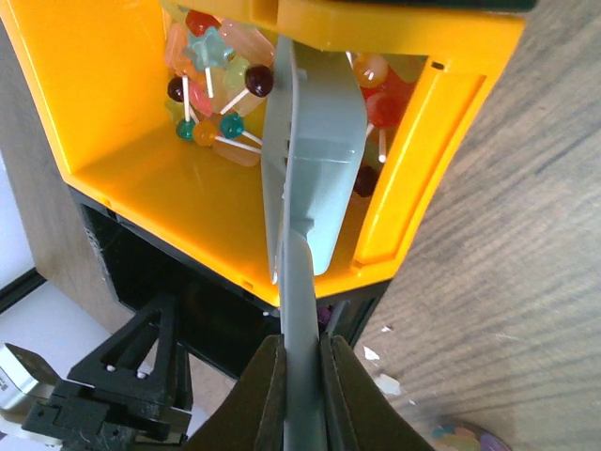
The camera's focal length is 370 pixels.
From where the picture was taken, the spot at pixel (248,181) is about 20.7 cm away.
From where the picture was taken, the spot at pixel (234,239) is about 17.8 cm away.
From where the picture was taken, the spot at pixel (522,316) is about 20.1 cm away.
